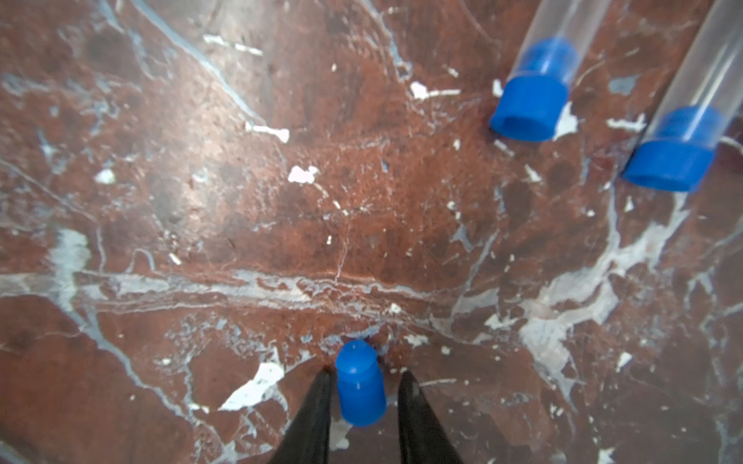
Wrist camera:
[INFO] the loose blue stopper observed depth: 0.086 m.
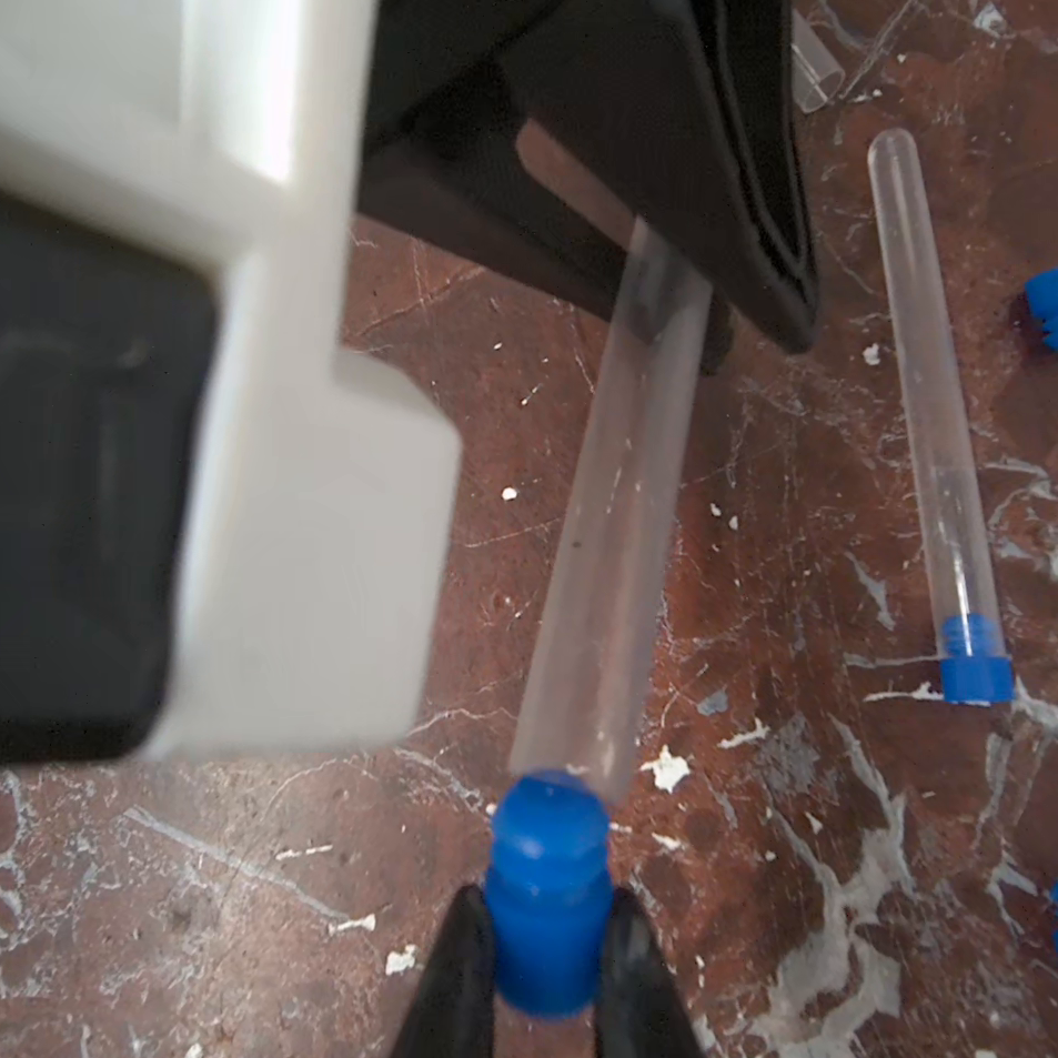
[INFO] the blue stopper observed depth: 0.084 m.
